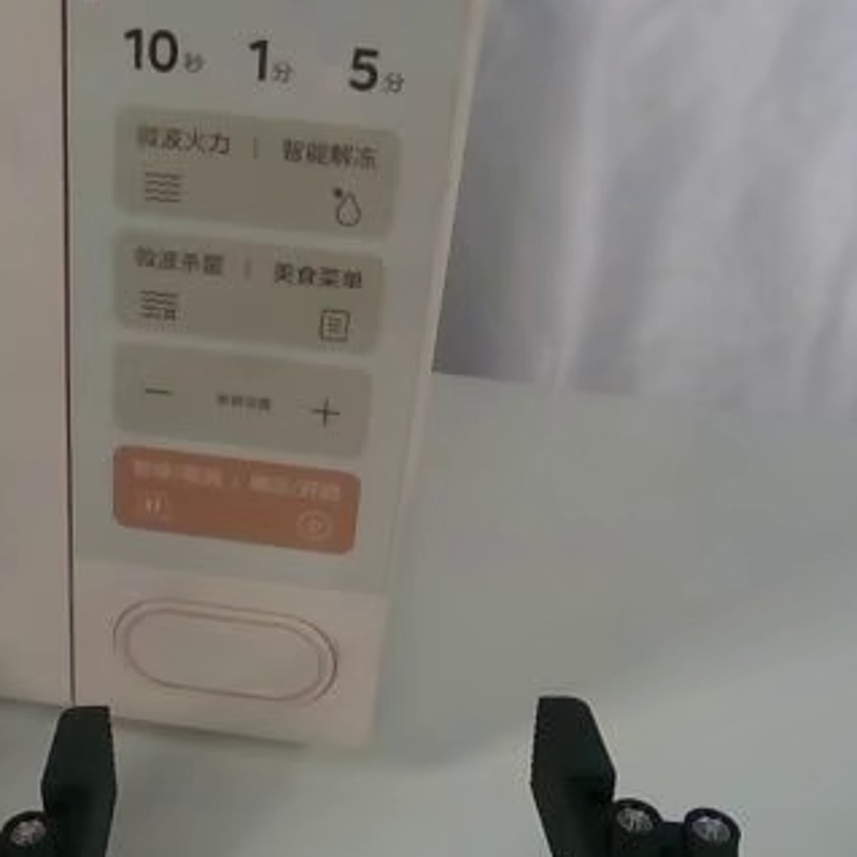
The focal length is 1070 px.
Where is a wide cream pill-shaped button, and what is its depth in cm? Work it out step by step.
Location: (225, 653)
Opposite edges: (113, 640), (335, 666)
Size in pixels = sqrt((335 - 113)^2 + (666 - 640)^2) = 224 px
Real size: about 5.8 cm
Distance from the camera = focal length * real size / size in pixels = 1070 * 5.8 / 224 = 27.7 cm
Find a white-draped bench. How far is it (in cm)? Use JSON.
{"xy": [815, 591], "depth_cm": 39.2}
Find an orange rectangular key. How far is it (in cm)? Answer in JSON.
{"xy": [241, 499], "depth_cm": 25.1}
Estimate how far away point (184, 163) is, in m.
0.22
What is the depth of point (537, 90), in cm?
54.7
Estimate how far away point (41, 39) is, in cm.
21.1
